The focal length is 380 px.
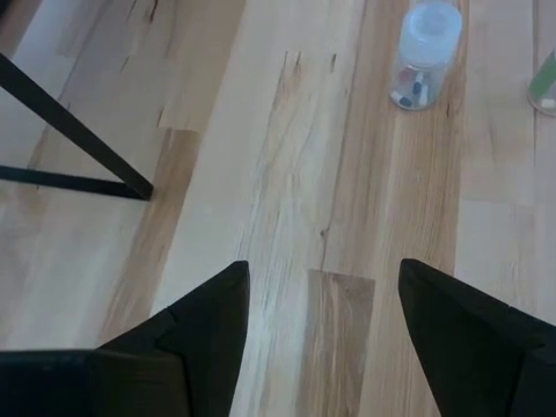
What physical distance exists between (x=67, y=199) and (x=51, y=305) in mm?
75

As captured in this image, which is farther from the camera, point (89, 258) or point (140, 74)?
point (140, 74)

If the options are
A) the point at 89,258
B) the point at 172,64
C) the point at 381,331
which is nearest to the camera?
the point at 381,331

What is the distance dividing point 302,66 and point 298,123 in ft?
0.16

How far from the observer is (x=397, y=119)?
25.7 centimetres

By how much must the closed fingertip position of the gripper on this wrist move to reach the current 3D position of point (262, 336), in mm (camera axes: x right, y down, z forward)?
(-23, 55, 112)

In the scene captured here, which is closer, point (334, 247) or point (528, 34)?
point (334, 247)

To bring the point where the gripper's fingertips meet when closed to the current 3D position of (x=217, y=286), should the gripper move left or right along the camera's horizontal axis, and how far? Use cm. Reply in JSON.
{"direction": "left", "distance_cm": 2.8}

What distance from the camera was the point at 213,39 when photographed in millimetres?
307

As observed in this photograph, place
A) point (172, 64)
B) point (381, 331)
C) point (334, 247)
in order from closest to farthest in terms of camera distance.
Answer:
1. point (381, 331)
2. point (334, 247)
3. point (172, 64)

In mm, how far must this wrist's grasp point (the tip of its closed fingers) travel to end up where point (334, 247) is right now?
126

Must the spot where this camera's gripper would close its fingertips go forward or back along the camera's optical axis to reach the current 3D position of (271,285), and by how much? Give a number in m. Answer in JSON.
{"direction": "forward", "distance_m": 0.122}

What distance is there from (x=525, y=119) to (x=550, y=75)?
31mm

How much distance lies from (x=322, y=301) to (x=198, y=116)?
0.16 m

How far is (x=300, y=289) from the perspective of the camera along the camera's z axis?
22.7 cm

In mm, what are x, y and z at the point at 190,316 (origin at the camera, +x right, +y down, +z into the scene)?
(-16, 20, 71)

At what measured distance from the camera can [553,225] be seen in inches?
8.55

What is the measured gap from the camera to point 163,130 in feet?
0.93

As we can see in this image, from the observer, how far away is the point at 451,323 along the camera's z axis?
3.03 inches

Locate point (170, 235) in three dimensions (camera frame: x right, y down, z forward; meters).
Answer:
(-0.071, 0.018, 0.252)

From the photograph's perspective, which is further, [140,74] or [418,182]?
[140,74]

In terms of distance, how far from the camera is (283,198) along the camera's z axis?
0.25 metres

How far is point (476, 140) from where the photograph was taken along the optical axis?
243 mm

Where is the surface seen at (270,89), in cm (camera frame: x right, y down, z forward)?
(-0.6, -8.9, 28.2)

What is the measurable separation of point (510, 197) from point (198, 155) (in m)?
0.21

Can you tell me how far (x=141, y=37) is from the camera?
0.32m

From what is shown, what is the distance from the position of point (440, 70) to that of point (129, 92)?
0.755ft
